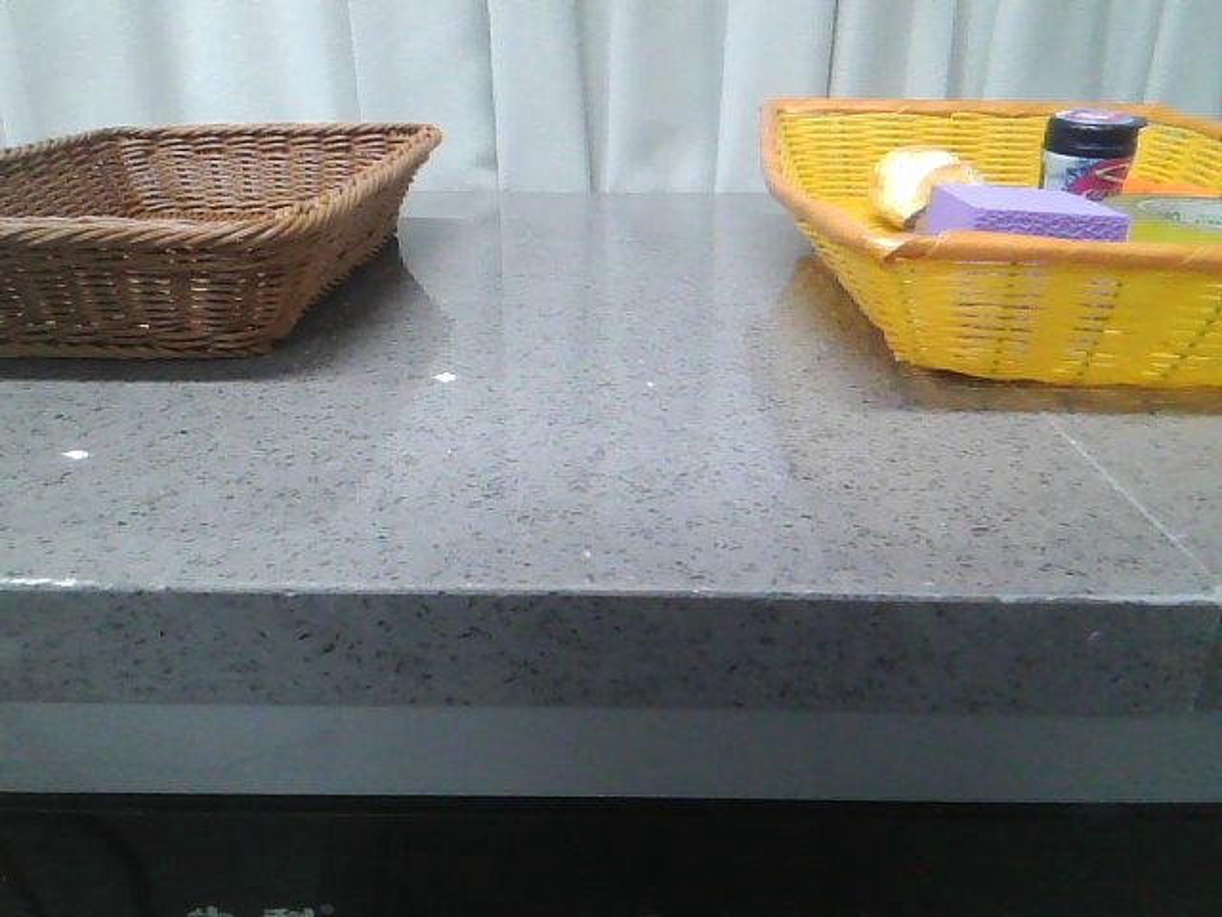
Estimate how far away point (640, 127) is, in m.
0.809
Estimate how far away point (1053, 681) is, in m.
0.257
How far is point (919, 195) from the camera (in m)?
0.576
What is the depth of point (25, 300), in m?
0.386
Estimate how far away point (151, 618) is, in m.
0.255
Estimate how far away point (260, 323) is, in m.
0.405
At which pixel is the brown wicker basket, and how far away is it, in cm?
(333, 193), 66.9 cm
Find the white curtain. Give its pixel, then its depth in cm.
(520, 96), 79.8 cm
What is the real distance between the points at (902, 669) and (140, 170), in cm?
62.8
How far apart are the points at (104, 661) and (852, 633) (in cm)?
20.7
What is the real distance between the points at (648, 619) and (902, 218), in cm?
41.8
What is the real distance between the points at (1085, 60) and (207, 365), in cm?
76.7
